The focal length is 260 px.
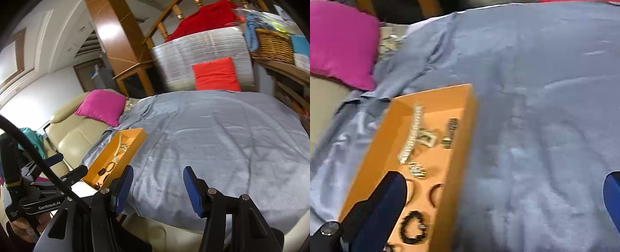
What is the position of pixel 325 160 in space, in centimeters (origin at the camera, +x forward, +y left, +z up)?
(64.1, 38.8, -10.0)

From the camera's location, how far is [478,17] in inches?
34.50

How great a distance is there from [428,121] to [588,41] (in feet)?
1.58

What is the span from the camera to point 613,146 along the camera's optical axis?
14.54 inches

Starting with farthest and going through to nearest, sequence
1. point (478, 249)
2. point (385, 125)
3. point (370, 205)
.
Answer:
point (385, 125) → point (478, 249) → point (370, 205)

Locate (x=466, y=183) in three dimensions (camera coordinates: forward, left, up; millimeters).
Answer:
(416, -1, -93)

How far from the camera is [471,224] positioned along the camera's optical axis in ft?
1.23

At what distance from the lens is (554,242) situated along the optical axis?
32.3 centimetres

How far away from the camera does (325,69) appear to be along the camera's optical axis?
700 millimetres

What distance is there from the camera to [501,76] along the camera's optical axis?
0.64 m

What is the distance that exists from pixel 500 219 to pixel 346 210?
0.27 m

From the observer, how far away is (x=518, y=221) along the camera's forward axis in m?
0.36

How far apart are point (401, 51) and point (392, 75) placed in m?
0.10

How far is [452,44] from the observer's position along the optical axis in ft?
2.83

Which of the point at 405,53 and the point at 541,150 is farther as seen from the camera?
the point at 405,53

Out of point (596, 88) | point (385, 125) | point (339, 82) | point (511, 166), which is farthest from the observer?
point (339, 82)

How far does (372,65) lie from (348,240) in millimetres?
830

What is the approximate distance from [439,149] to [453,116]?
94 millimetres

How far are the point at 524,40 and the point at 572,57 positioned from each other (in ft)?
0.70

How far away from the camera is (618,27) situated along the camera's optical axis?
649mm

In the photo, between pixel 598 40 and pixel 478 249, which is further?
pixel 598 40

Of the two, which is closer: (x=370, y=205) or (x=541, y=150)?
(x=370, y=205)

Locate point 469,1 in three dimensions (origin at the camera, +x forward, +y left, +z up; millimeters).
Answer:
(1258, -10, 650)
